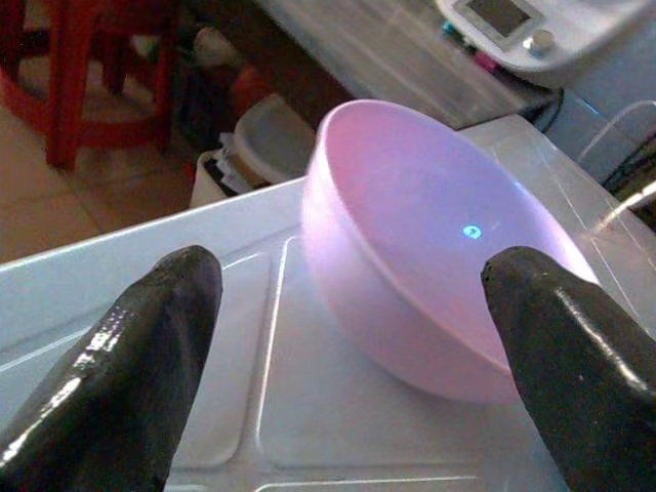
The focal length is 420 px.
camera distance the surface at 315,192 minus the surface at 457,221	-7.0 cm
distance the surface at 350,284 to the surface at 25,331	9.1 cm
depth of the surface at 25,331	11.0 cm
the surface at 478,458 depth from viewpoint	15.8 cm
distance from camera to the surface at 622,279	36.8 cm
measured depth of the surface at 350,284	13.1 cm
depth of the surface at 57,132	91.5 cm
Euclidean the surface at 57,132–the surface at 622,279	106.3 cm
